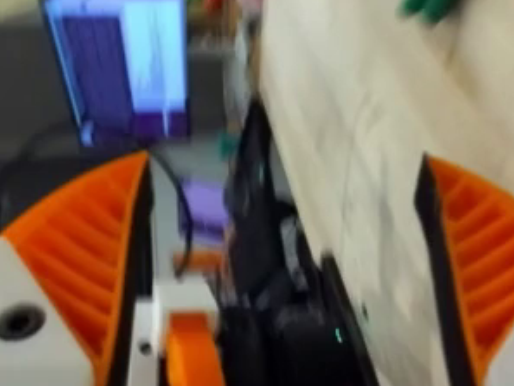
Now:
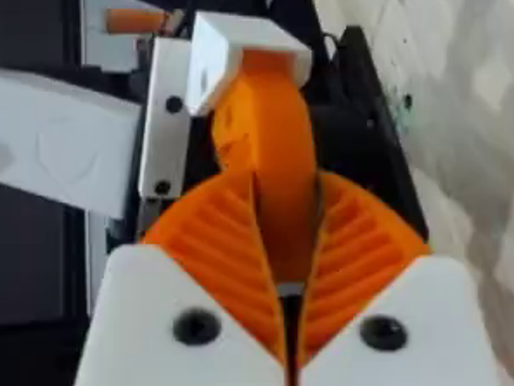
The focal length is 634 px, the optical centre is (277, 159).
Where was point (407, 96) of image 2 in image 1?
[364, 309]
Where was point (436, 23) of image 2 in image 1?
[370, 250]
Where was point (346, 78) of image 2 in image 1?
[327, 299]
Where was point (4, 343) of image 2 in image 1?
out of view
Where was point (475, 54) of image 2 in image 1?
[392, 273]
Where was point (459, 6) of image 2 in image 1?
[379, 236]
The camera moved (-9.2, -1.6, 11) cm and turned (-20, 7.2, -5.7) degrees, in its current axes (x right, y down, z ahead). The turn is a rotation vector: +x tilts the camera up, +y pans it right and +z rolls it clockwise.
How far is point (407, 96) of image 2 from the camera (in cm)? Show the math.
Match in image 1: (364, 309)
Lens distortion: small
With the camera's turn undone = (364, 309) rotated by (20, -7.2, 5.7) degrees = (278, 88)
Disparity in x = 278 - 407 = -129 px
Pixels from centre = 278 - 277 = 1 px
Depth = (focal length * move right - pixels from centre * move ahead) / disparity = (634 * (-9.2) - 1 * 11) / (-129) = (-5832.8 - 11) / (-129) = -5843.8 / (-129) = 45.3 cm
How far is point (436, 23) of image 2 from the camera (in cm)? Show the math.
Match in image 1: (370, 250)
Lens distortion: small
With the camera's turn undone = (370, 250) rotated by (20, -7.2, 5.7) degrees = (291, 31)
Disparity in x = 291 - 436 = -145 px
Pixels from centre = 291 - 277 = 14 px
Depth = (focal length * move right - pixels from centre * move ahead) / disparity = (634 * (-9.2) - 14 * 11) / (-145) = (-5832.8 - 154) / (-145) = -5986.8 / (-145) = 41.3 cm
